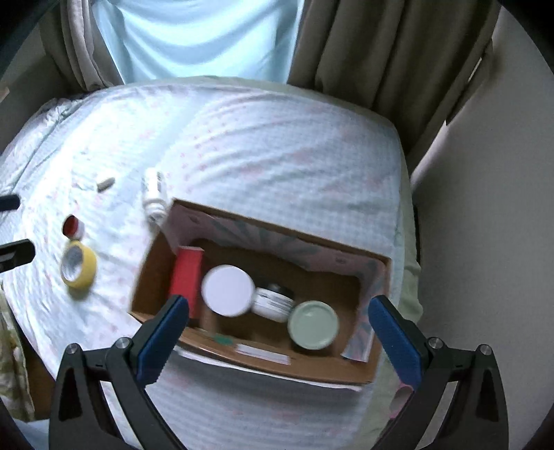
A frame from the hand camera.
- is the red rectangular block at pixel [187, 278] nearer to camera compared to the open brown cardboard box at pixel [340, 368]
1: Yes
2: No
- 2
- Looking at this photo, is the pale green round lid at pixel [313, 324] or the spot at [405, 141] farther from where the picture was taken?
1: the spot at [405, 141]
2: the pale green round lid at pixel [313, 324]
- 1
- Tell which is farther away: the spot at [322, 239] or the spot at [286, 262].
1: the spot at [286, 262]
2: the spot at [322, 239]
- 1
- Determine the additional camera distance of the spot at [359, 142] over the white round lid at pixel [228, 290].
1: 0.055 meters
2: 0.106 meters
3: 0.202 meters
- 3
